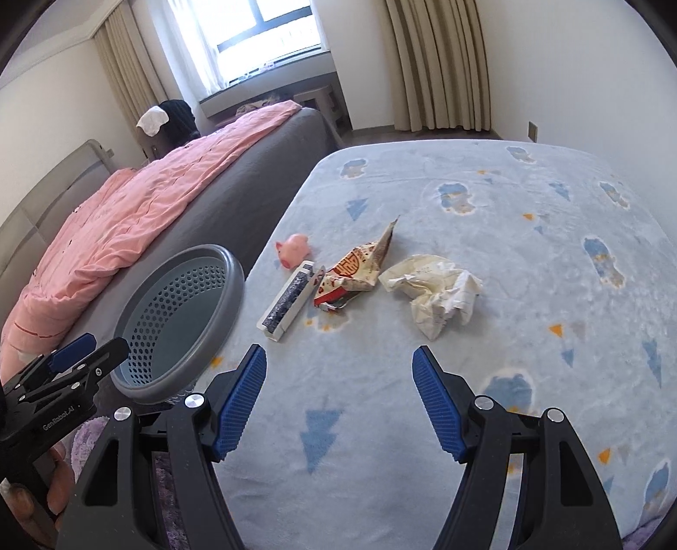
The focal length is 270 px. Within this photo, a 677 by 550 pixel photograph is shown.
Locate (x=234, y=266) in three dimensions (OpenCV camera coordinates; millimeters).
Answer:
(-136, -11, 329)

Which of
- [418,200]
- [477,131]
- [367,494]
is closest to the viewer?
[367,494]

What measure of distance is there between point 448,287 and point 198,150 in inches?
36.86

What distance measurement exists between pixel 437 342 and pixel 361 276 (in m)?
0.104

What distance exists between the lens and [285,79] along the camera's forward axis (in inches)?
69.45

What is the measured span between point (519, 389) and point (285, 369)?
205 millimetres

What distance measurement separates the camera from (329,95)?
1815mm

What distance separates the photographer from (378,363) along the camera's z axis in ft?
0.697

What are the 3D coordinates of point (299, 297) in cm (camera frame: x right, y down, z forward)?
(-4.0, 2.3, 27.1)

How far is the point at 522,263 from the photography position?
0.238 m

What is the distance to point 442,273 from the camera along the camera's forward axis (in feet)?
0.701

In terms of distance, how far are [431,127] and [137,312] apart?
193.9 centimetres

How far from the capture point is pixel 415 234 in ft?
1.017

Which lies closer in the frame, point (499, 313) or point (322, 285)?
point (499, 313)

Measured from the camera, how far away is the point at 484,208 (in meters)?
0.313

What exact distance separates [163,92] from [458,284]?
2887 mm

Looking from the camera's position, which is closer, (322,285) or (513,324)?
(513,324)

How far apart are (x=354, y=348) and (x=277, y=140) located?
78.3 cm

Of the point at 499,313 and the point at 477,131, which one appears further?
the point at 477,131

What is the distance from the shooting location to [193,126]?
161.7 cm

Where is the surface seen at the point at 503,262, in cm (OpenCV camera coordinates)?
(17.7, -1.5, 24.8)

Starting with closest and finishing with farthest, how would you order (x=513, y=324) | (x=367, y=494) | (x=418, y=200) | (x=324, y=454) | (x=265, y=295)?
(x=367, y=494), (x=324, y=454), (x=513, y=324), (x=265, y=295), (x=418, y=200)

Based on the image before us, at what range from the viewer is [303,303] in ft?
0.904
